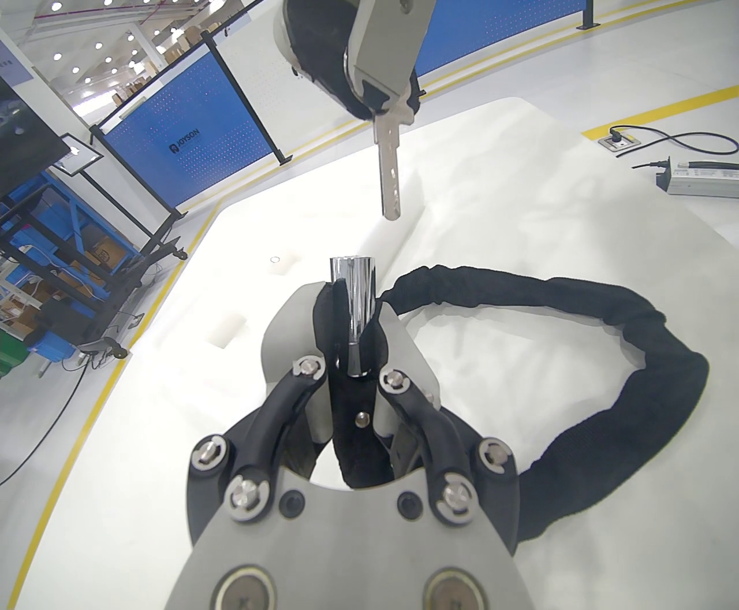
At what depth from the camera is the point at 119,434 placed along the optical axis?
269mm

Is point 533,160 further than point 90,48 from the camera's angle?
No

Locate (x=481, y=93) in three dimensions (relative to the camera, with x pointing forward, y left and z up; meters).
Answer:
(1.875, -0.910, 1.530)

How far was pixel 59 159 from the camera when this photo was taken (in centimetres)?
175.6

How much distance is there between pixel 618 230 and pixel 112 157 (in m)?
3.965

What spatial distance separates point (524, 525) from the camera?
0.378 feet

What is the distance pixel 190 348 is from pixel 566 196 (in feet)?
1.239

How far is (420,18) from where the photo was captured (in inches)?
3.20

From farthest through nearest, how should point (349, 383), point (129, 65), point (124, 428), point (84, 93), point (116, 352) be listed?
1. point (129, 65)
2. point (84, 93)
3. point (116, 352)
4. point (124, 428)
5. point (349, 383)

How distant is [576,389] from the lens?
151 mm

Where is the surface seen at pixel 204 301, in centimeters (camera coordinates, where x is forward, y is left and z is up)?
(29.9, 16.3, 1.0)

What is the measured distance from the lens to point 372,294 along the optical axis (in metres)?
0.114

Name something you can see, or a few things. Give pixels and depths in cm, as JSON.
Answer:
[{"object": "key", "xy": [389, 174], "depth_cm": 9.8}]

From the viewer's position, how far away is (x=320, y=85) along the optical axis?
0.090 meters

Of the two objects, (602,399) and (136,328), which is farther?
(136,328)

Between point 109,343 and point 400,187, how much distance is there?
2.050 m

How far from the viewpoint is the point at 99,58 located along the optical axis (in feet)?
10.257

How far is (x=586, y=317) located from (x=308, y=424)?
0.191m
